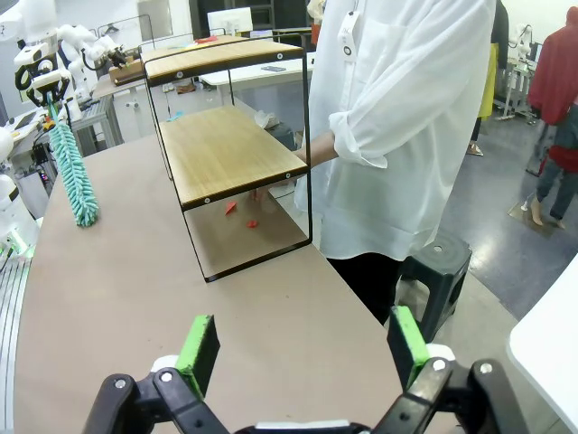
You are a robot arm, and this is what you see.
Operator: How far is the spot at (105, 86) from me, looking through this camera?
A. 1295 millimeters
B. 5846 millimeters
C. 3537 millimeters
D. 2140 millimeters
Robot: D
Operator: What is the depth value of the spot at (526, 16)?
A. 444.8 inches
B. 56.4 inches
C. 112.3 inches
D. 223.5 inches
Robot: C
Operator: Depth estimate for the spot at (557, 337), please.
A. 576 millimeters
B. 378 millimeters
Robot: B
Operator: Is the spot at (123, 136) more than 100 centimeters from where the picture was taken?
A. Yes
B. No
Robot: A
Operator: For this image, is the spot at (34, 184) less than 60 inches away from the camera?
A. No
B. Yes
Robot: A
